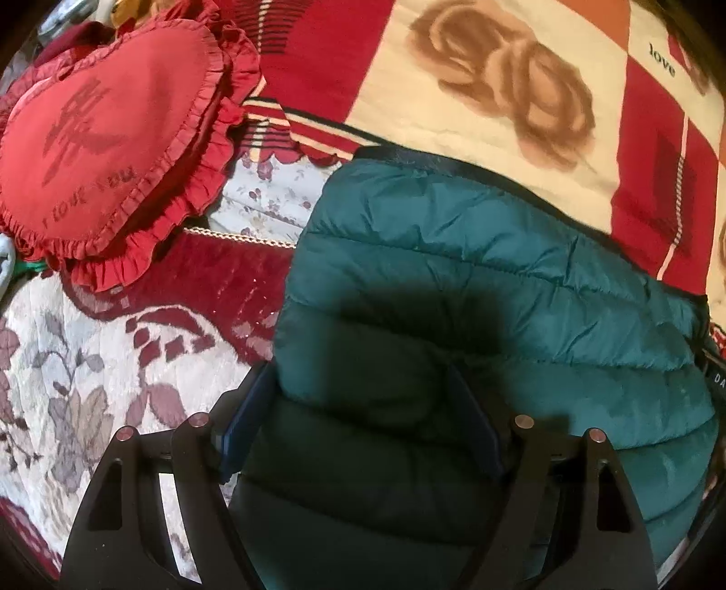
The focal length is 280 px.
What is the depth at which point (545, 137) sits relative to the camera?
0.183 metres

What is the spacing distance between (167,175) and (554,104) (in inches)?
15.28

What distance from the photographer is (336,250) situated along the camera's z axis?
13.1 centimetres

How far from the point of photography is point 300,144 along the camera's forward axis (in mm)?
228

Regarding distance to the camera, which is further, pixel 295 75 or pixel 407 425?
pixel 295 75

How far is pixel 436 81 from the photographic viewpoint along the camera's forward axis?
0.189 meters

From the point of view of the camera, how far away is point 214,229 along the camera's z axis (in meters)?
0.276

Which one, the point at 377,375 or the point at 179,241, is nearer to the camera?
the point at 377,375

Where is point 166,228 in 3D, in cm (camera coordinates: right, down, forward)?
(-20.7, -7.5, 24.3)

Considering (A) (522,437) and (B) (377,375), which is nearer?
(A) (522,437)

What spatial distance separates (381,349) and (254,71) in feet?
1.043

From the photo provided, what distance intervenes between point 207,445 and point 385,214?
119 mm

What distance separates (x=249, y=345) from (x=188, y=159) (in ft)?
0.665

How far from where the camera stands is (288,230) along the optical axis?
270 millimetres

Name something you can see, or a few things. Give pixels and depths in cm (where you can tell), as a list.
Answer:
- red heart-shaped pillow (105,135)
- pale floral bedspread (68,363)
- dark green quilted puffer jacket (477,290): 12.1 cm

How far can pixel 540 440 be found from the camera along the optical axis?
0.062 m

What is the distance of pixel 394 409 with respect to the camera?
10.9cm

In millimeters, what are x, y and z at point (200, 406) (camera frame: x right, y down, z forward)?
(-111, 75, 163)
